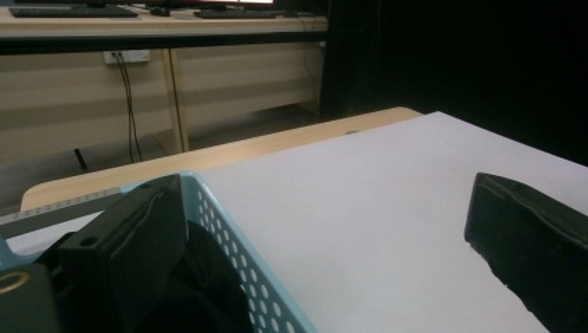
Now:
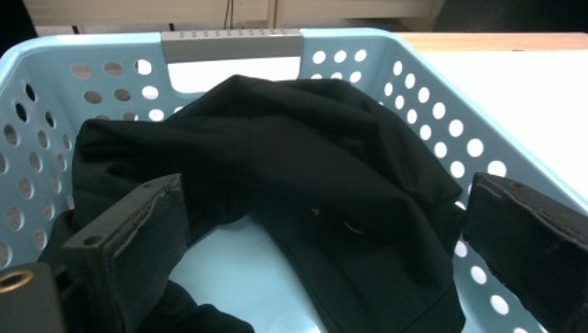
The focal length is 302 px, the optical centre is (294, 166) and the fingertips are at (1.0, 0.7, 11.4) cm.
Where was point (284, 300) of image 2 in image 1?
out of view
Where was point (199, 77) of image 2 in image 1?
[40, 238]
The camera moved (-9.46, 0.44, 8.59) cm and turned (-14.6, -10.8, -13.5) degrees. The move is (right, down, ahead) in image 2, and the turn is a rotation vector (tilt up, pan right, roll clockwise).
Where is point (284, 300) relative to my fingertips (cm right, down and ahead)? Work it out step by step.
Same point in image 1: out of view, so can't triangulate
Depth ≈ 15.5 cm
Right of the camera = (x - centre x) * depth / focal length = (284 - 294) * 15.5 / 302 = -0.5 cm
Down from the camera = (y - centre y) * depth / focal length = (300 - 166) * 15.5 / 302 = 6.9 cm
Offset = (right, down, depth) - fingertips = (-0.5, 6.9, 15.5) - (1.0, 0.7, 11.4) = (-1.5, 6.2, 4.1) cm
Would the fingertips close on that exact spot? no
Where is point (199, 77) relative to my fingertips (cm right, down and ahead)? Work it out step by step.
Same point in image 1: (40, 238)
Lens distortion: small
Without the rotation = (40, 238) rotated by (14.6, 10.8, 13.5) degrees = (125, 109)
Parallax in x = 125 - 199 = -74 px
Pixels from centre = 125 - 294 = -169 px
Depth = (focal length * move right - pixels from centre * move ahead) / parallax = (302 * (-9.46) - (-169) * 8.59) / (-74) = (-2856.92 - (-1451.71)) / (-74) = -1405.21 / (-74) = 19.0 cm
Right of the camera = (x - centre x) * depth / focal length = (199 - 294) * 19.0 / 302 = -6.0 cm
Down from the camera = (y - centre y) * depth / focal length = (77 - 166) * 19.0 / 302 = -5.6 cm
Offset = (right, down, depth) - fingertips = (-6.0, -5.6, 19.0) - (1.0, 0.7, 11.4) = (-7.0, -6.3, 7.6) cm
Would the fingertips close on that exact spot? no
